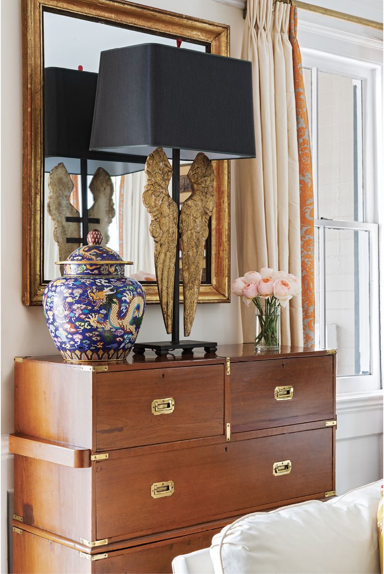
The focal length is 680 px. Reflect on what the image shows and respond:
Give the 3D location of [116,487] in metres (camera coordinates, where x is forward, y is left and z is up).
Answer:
(1.92, 0.21, -0.57)

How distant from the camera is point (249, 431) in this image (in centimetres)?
226

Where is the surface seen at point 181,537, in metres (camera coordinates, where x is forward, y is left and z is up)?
(2.06, 0.03, -0.76)

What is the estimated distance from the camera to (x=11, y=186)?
7.59 ft

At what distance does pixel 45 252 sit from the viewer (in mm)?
2365

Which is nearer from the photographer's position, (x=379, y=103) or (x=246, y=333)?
(x=246, y=333)

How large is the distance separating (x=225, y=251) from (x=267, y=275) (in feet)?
1.06

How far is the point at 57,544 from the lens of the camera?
199 centimetres

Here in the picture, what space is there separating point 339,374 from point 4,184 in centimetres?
203

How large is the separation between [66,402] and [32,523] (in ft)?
1.46

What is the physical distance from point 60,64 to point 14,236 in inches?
24.6

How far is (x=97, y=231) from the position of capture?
7.06 feet

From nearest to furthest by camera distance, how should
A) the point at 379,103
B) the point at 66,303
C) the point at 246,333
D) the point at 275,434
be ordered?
1. the point at 66,303
2. the point at 275,434
3. the point at 246,333
4. the point at 379,103

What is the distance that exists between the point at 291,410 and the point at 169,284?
620 millimetres

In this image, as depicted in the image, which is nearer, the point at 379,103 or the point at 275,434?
the point at 275,434

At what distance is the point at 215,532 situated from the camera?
215 cm

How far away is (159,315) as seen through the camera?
105 inches

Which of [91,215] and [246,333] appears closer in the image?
[91,215]

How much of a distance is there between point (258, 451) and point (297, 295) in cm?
86

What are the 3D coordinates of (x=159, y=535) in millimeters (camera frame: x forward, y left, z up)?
(2006, 96, -733)

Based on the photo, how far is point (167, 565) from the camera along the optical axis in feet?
6.70

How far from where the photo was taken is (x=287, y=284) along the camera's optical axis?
2.52 m

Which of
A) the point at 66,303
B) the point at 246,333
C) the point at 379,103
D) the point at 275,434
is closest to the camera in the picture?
the point at 66,303
